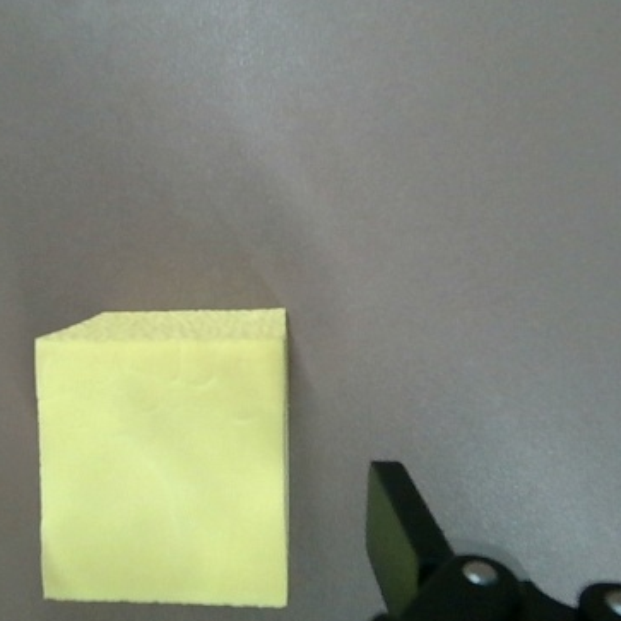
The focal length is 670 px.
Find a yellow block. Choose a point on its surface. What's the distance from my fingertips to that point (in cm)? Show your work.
Where the fingertips would meet: pixel (174, 494), depth ≈ 16.4 cm
Yellow block: pixel (163, 406), depth ≈ 15.6 cm
Ahead = object depth − fingertip depth = 15.6 − 16.4 = -0.8 cm
Right of the fingertips ≈ -0.2 cm
Down from the fingertips ≈ -2.4 cm
Straight-line distance = √(ahead² + right² + down²) = √((-0.8)² + (-0.2)² + (-2.4)²) = 2.5 cm
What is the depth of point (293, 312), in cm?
21.1
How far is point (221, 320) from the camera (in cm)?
19.1
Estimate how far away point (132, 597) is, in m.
0.158
